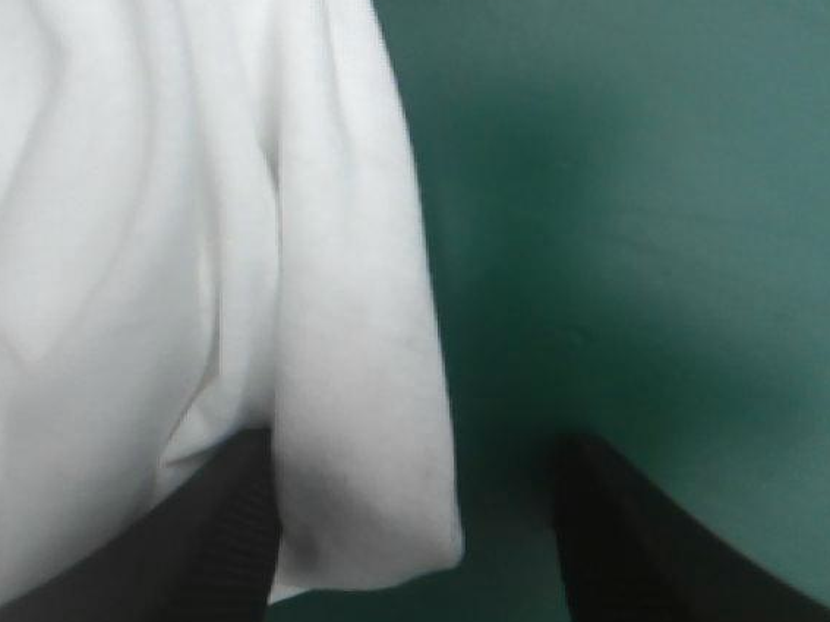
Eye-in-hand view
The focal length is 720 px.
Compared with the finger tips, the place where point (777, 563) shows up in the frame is lower.
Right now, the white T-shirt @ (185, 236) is 5.6 cm from the gripper tips.
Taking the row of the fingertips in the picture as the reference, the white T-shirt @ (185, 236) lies above it.
